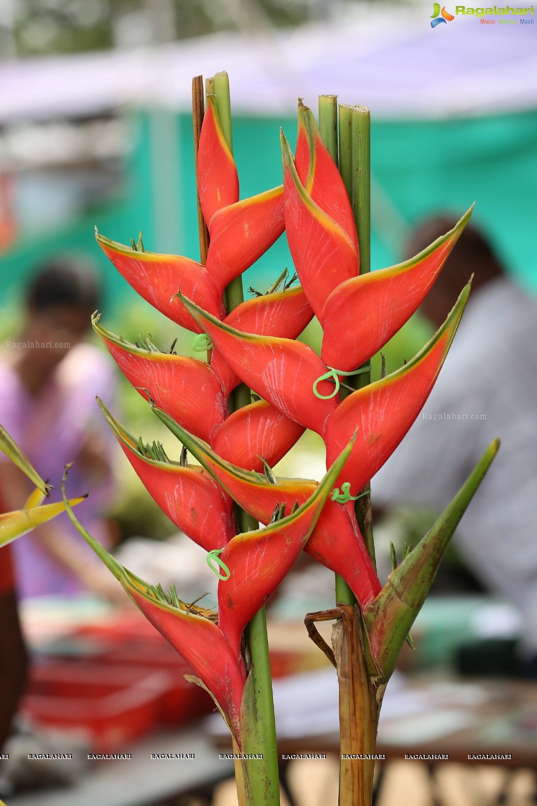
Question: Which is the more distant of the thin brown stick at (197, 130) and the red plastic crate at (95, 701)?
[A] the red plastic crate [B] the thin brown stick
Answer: A

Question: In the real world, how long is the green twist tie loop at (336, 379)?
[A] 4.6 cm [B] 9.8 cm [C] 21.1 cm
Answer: A

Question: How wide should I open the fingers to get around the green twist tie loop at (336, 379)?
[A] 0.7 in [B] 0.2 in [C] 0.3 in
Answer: A

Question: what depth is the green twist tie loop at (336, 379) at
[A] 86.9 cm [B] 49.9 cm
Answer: A

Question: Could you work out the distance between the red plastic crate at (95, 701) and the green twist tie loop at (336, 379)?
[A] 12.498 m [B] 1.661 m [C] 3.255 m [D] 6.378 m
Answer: B

